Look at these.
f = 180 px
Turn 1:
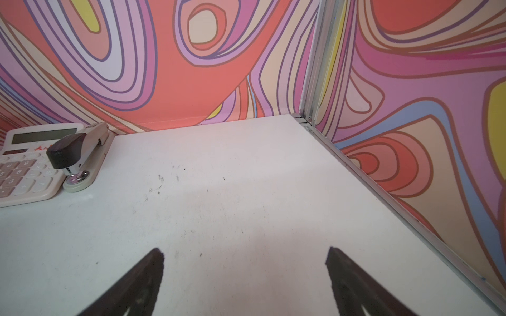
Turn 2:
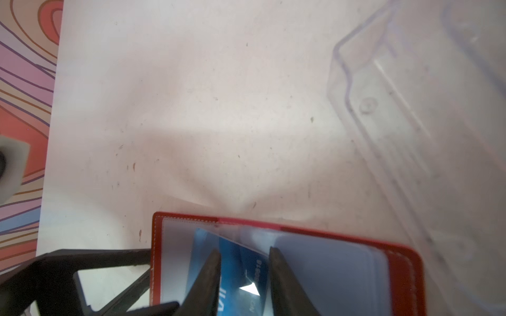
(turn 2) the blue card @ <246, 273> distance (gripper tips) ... 1.6 centimetres
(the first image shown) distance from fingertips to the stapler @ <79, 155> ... 29.2 centimetres
